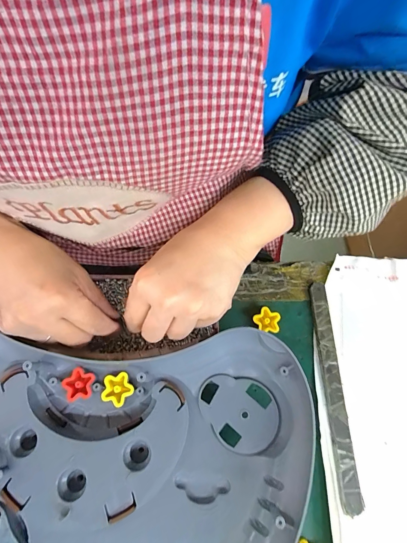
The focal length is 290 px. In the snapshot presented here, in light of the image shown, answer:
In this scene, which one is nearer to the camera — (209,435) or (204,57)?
(204,57)

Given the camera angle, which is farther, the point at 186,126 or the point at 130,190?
the point at 130,190

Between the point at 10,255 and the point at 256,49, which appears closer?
the point at 256,49

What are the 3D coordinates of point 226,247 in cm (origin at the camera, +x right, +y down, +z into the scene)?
(1.7, -1.8, 22.0)

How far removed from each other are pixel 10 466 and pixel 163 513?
121 millimetres

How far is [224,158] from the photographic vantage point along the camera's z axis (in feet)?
0.55

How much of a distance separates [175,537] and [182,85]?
283 millimetres

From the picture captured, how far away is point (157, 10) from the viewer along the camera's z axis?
0.11 meters

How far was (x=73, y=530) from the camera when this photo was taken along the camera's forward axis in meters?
0.21

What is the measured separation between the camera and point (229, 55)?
126mm

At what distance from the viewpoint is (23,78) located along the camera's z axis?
0.13m

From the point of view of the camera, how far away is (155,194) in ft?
0.62

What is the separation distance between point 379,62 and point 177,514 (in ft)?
1.12

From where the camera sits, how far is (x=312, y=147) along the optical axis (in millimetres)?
203

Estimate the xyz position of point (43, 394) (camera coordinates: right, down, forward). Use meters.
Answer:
(-0.139, 0.107, 0.251)

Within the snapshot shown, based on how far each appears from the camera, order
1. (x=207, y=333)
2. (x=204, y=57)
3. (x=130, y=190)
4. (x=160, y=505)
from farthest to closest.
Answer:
(x=207, y=333) > (x=160, y=505) > (x=130, y=190) > (x=204, y=57)

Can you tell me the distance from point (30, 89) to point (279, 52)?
11.8cm

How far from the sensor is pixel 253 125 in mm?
151

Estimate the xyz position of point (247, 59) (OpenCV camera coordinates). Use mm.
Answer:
(20, -94, 128)

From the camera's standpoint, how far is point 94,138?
5.60 inches

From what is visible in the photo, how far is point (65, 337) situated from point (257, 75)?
0.714 ft

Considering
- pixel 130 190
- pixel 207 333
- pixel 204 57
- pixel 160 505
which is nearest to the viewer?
pixel 204 57

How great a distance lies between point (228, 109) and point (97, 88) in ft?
0.20
